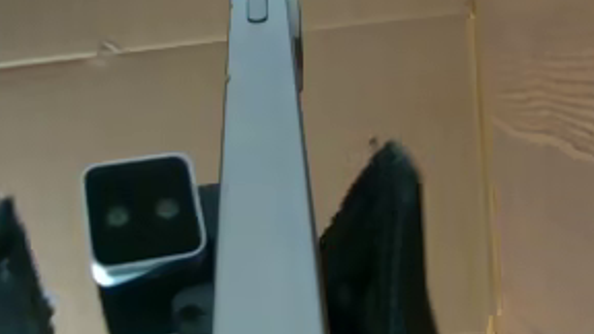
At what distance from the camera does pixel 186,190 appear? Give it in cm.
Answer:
25.5
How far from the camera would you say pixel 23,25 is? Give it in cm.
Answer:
75.5
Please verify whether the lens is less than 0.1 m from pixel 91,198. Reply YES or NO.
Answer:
NO.
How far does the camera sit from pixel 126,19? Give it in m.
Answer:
0.754
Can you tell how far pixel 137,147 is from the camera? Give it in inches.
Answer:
30.5
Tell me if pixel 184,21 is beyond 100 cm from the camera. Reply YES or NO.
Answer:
NO.
